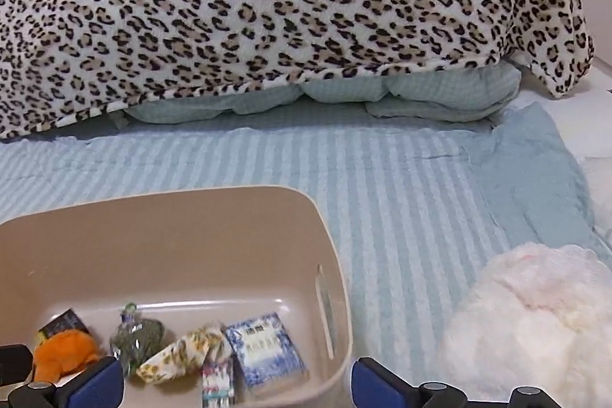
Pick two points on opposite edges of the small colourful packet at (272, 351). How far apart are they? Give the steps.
Real span ≈ 4.5 cm
Opposite edges: (239, 364), (292, 344)
Span in the image = √((292 - 239)² + (364 - 344)²) = 57 px
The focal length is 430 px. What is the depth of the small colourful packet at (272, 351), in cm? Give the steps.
Depth = focal length · real span / span in the image = 430 · 4.5 / 57 = 33.9 cm
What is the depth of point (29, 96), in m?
0.642
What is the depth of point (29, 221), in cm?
35.4
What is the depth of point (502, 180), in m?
0.509
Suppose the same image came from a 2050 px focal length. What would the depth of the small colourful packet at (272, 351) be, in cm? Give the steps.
Depth = focal length · real span / span in the image = 2050 · 4.5 / 57 = 161.8 cm
